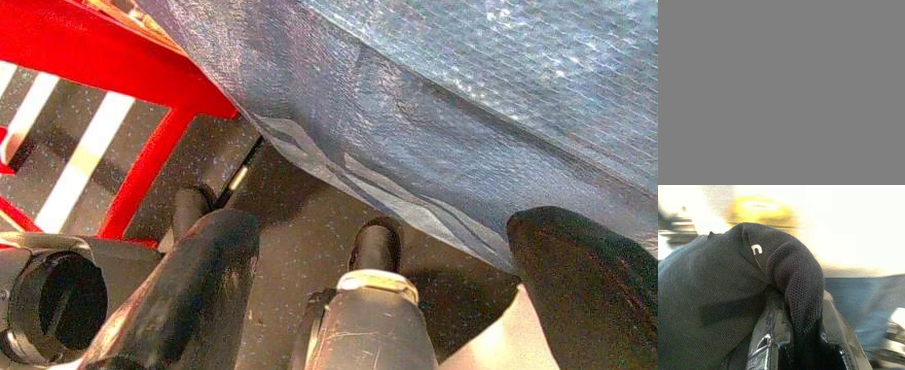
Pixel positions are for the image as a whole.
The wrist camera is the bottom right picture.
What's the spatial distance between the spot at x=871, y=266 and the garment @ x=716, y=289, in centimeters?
25.7 centimeters
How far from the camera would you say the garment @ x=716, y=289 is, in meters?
0.087 meters
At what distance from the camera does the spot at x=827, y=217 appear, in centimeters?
18.3 centimeters
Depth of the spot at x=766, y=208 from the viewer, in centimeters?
16.7 centimeters
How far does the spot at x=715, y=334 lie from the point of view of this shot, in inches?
3.3 inches
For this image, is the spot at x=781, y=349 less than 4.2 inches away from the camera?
yes
